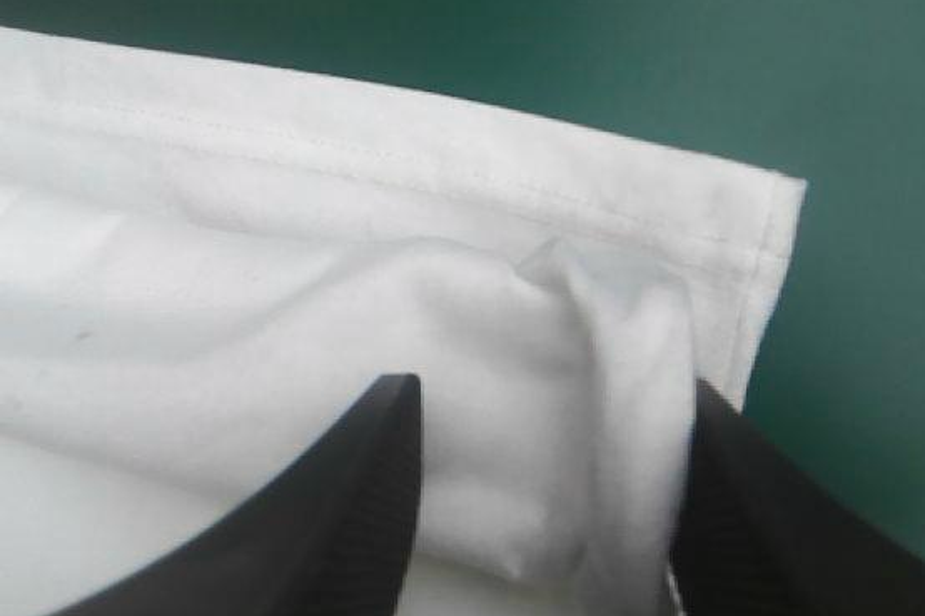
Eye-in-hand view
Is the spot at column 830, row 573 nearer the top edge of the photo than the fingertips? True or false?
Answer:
False
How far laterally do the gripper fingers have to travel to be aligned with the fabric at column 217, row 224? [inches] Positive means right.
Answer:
-2.5
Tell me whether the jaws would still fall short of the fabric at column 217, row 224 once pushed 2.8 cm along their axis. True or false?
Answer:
True
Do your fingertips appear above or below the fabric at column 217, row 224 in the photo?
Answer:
Below
